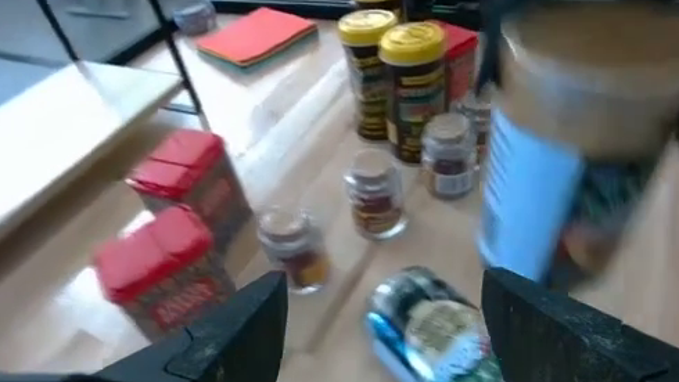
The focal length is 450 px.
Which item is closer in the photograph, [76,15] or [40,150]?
[40,150]

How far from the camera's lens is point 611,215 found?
0.530ft

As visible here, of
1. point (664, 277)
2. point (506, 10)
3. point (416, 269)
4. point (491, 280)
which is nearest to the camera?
point (491, 280)

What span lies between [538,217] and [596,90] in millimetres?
56

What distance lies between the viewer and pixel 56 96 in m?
0.52

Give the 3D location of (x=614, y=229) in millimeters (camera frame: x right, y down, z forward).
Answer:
(104, 14, 168)

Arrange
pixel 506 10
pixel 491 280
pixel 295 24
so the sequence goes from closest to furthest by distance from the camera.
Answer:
pixel 491 280
pixel 506 10
pixel 295 24

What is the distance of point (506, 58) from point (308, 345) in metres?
0.21

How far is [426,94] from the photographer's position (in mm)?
351

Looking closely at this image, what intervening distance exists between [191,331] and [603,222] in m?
0.15

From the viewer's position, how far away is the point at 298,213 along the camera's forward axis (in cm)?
29.2

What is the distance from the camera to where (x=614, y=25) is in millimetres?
148

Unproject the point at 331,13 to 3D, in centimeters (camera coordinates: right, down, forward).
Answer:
(-1.1, -25.3, 65.0)

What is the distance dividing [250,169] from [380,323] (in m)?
0.23

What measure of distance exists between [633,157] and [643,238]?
0.670ft

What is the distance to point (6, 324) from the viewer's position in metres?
0.34

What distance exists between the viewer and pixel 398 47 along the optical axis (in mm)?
332

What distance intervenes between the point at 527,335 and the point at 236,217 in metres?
0.30

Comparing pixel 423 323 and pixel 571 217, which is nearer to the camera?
pixel 571 217

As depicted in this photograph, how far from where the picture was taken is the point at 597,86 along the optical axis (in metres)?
0.13

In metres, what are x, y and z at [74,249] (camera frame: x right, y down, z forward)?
(-0.231, 0.051, 0.385)

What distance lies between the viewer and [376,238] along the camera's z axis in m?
0.34

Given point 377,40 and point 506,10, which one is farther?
point 377,40
